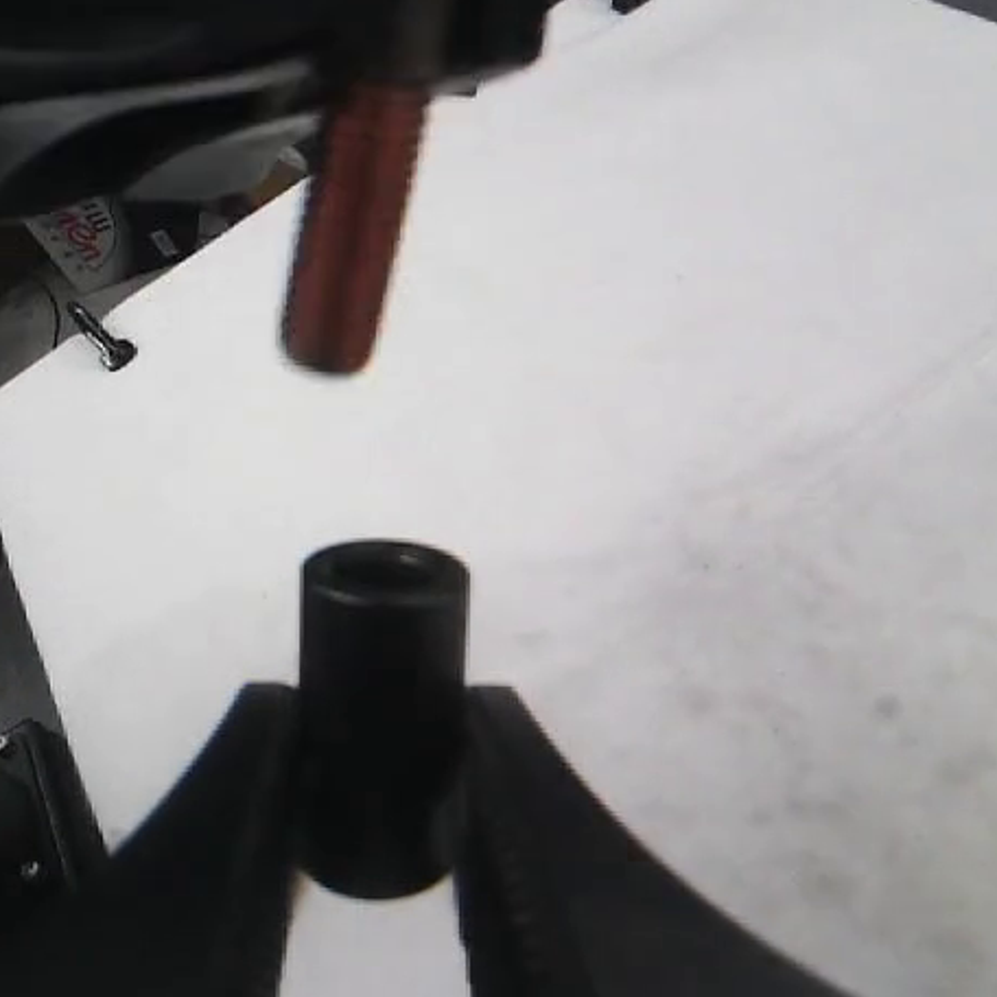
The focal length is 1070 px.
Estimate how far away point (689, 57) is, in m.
0.636
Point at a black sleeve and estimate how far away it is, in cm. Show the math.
Pixel: (383, 711)
Opposite edges: (378, 899), (385, 541)
Size in the image = sqrt((385 - 378)^2 + (899 - 541)^2) = 358 px
Real size ≈ 3.7 cm
Distance = focal length * real size / size in the image = 1070 * 3.7 / 358 = 11.1 cm
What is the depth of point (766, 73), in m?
0.602
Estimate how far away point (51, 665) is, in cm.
54.5
